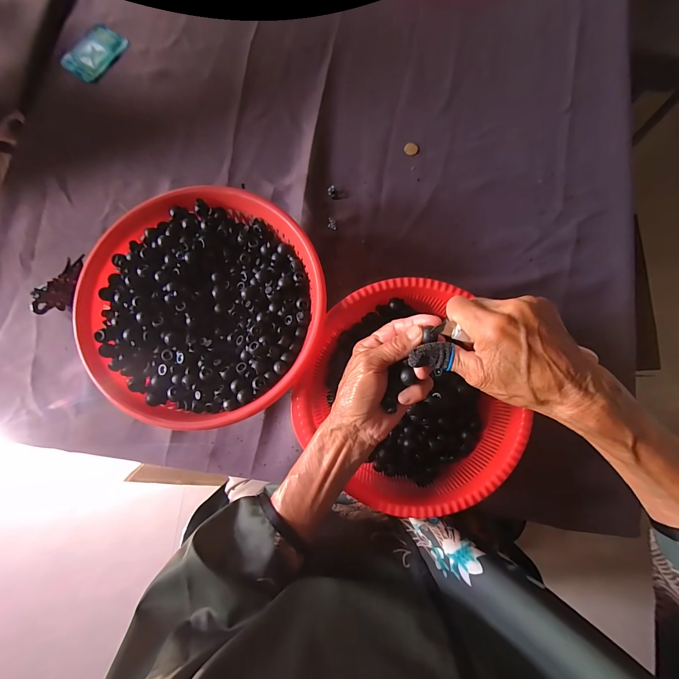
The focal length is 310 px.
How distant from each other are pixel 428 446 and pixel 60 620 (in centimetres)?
180.6

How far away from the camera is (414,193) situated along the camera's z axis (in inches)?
17.62

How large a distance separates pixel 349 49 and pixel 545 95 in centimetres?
31.3

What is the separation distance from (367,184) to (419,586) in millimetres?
485

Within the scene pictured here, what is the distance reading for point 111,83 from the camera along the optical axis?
1.563 ft

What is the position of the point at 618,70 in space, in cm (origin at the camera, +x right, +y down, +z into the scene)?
(42.8, -41.2, 47.6)

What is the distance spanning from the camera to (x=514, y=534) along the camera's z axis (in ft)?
2.631

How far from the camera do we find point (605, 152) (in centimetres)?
45.1

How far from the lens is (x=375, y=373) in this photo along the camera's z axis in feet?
0.843

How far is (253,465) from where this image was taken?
0.389 meters

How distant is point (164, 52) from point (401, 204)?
0.449m

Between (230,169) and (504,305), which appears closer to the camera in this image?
(504,305)

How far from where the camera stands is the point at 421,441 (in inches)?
13.71

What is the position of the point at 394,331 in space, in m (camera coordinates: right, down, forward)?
(0.050, -0.008, 0.280)

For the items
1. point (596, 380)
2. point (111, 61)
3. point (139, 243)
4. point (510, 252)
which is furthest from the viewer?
point (111, 61)

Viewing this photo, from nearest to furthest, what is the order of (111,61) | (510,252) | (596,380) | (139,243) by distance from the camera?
(596,380) → (139,243) → (510,252) → (111,61)

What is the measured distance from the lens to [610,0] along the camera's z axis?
50.3cm

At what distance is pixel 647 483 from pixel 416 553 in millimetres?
195

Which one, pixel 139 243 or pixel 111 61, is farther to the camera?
pixel 111 61

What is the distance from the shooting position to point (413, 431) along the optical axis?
1.138 ft

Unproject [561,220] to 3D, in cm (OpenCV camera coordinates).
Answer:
(31.5, -17.0, 44.1)

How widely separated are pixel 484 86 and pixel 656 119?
0.876 metres

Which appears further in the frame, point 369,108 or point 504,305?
point 369,108
